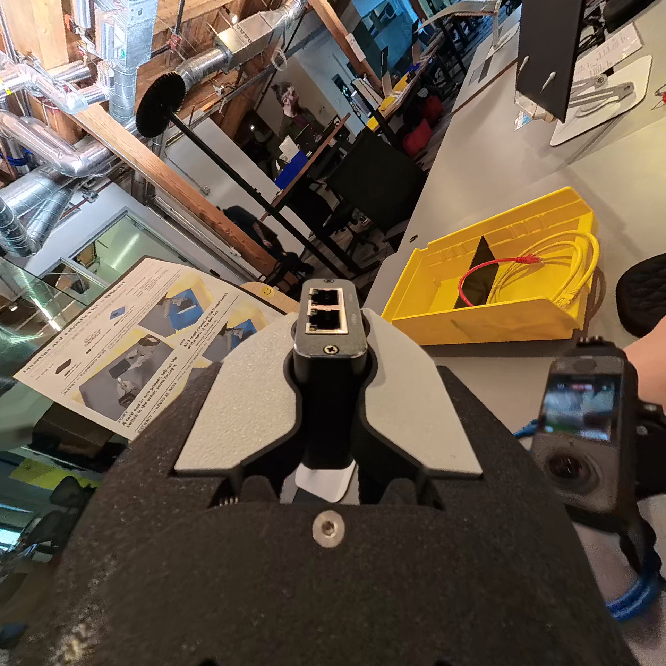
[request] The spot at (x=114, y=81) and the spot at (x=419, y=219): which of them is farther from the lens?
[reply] the spot at (x=114, y=81)
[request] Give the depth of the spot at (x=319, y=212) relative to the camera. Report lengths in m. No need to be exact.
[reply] approx. 3.0 m
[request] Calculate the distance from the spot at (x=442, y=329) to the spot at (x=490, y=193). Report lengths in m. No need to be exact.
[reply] approx. 0.6 m
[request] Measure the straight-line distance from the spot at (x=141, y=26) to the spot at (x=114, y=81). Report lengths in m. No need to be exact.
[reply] approx. 0.5 m
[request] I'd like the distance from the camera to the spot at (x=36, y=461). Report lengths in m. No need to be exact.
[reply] approx. 4.9 m
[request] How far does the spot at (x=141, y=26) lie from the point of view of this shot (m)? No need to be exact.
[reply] approx. 2.1 m
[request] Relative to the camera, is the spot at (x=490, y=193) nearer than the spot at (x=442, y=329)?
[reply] no
